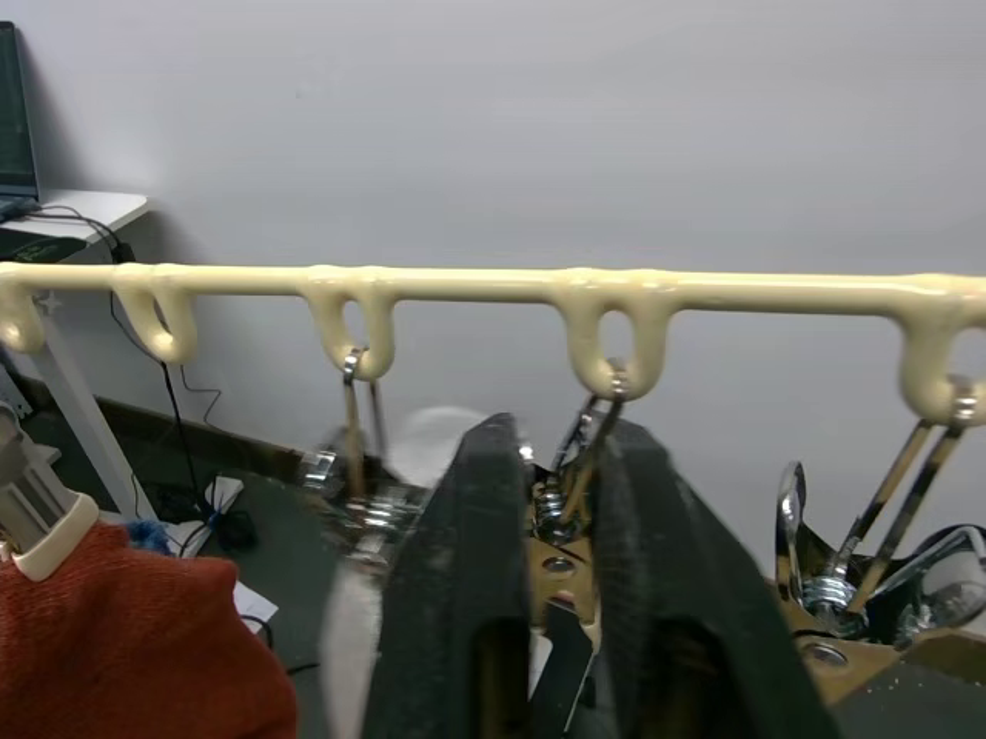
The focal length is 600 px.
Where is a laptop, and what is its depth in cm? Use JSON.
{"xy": [19, 176], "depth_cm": 90.3}
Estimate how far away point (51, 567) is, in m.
0.133
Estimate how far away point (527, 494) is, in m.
0.080
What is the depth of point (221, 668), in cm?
16.7
